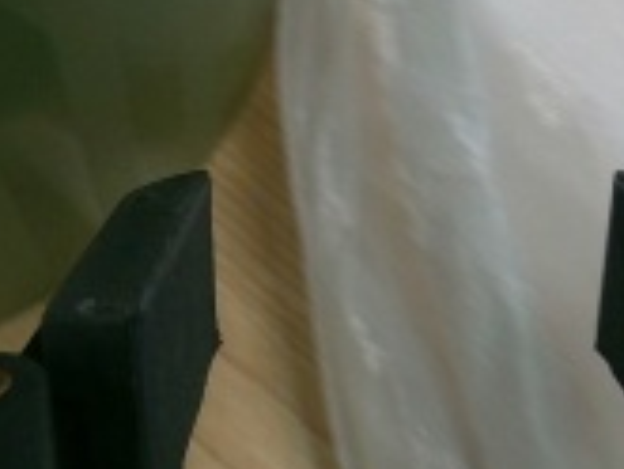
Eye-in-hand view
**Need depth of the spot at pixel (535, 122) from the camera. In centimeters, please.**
Approximately 14.1cm

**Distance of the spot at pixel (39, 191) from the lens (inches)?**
Approximately 4.2in

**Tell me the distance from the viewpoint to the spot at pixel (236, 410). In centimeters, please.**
Approximately 11.5cm

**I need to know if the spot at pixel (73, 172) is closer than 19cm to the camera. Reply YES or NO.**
YES

